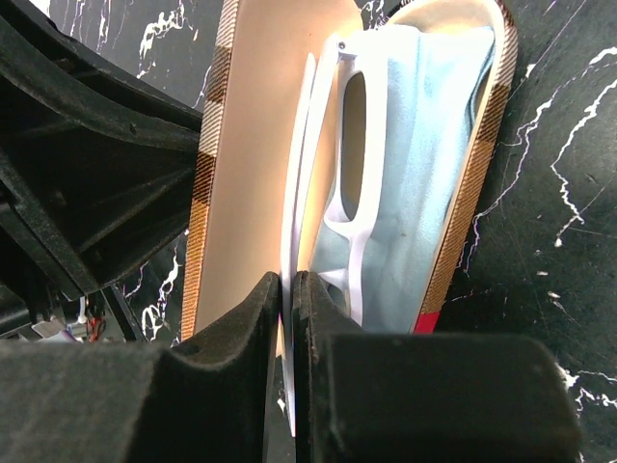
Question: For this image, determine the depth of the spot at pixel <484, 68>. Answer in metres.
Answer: approx. 0.118 metres

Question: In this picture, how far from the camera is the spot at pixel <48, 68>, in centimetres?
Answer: approx. 8.5 centimetres

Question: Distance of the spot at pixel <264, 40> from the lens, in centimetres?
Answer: approx. 11.8 centimetres

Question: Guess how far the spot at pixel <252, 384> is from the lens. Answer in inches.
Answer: approx. 2.5 inches

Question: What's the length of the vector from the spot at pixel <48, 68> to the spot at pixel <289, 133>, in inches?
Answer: approx. 2.9 inches

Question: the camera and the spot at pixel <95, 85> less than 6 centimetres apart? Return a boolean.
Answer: false

